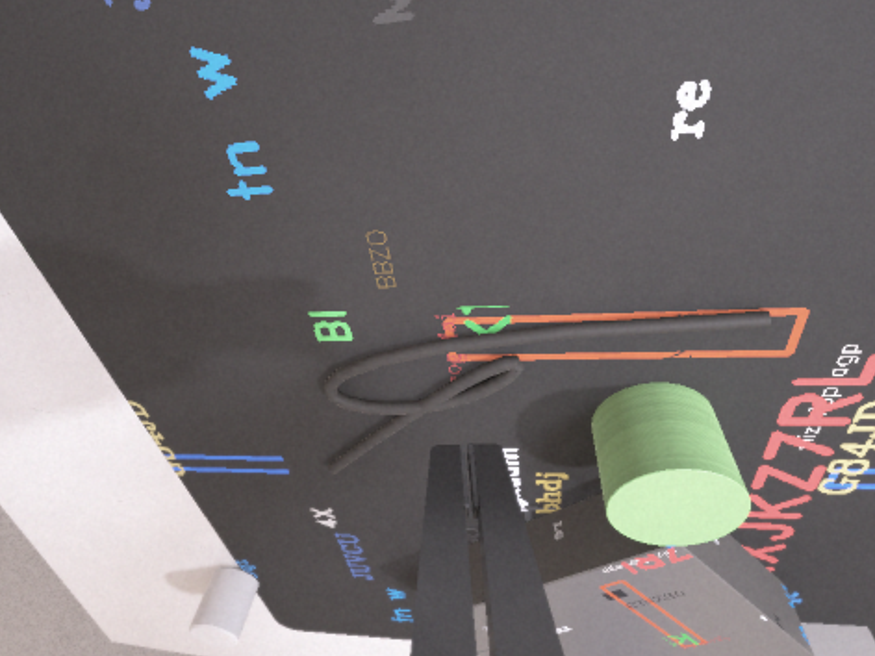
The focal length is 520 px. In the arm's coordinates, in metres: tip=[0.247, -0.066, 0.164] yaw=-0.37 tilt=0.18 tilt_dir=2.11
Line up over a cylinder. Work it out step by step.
Cylinder: at (666, 467)
Spot straight below the gripper: (478, 277)
Gap right in the image ≈ 0.069 m
Gap up in the image ≈ -0.048 m
Image right, in the arm's axes = (cos(yaw), sin(yaw)) = (cos(-0.37), sin(-0.37)) = (0.932, -0.362)
Image up, in the arm's axes = (-sin(yaw), cos(yaw)) = (0.362, 0.932)
Move = gap right · image right + gap up · image up = 0.069 · (0.932, -0.362) + (-0.048) · (0.362, 0.932) = (0.047, -0.070) m
Goal = tip + move = (0.247, -0.066) + (0.047, -0.070) = (0.294, -0.136) m
Length of the move = √(0.047² + (-0.070)²) = 0.084 m
Lined up already (within 0.02 m)? 0.084 ≥ 0.02, so no
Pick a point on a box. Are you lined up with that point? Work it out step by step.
Box: at (649, 605)
Spot straight below the gripper: (478, 277)
Gap right in the image ≈ 0.090 m
Gap up in the image ≈ -0.158 m
Image right, in the arm's axes = (cos(yaw), sin(yaw)) = (cos(-0.37), sin(-0.37)) = (0.932, -0.362)
Image up, in the arm's axes = (-sin(yaw), cos(yaw)) = (0.362, 0.932)
Move = gap right · image right + gap up · image up = 0.090 · (0.932, -0.362) + (-0.158) · (0.362, 0.932) = (0.027, -0.180) m
Goal = tip + move = (0.247, -0.066) + (0.027, -0.180) = (0.274, -0.246) m
Length of the move = √(0.027² + (-0.180)²) = 0.182 m
Lined up (within 0.02 m)? 0.182 ≥ 0.02, so no
